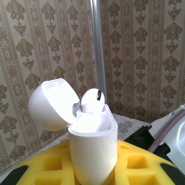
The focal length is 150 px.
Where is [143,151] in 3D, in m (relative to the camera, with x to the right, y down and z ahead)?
(0.026, 0.030, 0.075)

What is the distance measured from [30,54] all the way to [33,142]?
1.278 ft

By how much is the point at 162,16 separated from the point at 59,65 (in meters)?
0.504

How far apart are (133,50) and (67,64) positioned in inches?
13.54

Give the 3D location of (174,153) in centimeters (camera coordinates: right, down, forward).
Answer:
(9.6, 7.1, 17.6)

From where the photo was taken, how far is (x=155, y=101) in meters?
0.780

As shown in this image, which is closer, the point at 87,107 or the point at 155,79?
the point at 87,107

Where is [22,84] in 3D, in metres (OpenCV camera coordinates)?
(-0.283, -0.030, 0.602)

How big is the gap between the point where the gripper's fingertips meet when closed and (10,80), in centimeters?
57.1

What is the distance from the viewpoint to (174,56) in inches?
25.76

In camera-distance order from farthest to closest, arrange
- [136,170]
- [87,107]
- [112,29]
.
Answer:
[112,29] > [87,107] > [136,170]

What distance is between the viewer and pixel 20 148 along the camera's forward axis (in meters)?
0.632

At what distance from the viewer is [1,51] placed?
0.526m

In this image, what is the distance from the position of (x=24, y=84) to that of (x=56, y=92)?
1.975 feet

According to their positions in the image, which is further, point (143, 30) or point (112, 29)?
point (112, 29)

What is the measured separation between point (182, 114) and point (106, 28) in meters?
0.736

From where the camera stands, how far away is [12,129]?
0.597 metres

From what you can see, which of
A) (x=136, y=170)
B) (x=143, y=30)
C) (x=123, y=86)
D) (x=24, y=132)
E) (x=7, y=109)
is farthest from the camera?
(x=123, y=86)

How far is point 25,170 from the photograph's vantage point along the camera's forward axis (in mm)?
60

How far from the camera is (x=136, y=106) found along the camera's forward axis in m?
0.864

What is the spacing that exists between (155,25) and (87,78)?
1.430 feet

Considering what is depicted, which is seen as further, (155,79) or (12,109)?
(155,79)

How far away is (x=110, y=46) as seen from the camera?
84.8 cm

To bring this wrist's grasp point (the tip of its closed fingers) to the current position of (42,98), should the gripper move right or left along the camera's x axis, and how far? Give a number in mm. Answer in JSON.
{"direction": "left", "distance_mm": 19}

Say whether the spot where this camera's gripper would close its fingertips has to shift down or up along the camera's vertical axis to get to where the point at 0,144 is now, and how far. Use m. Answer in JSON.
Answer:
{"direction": "down", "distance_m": 0.165}

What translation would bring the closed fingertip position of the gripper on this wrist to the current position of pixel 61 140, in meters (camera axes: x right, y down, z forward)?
(-0.148, 0.193, 0.621)

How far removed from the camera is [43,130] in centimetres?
70.8
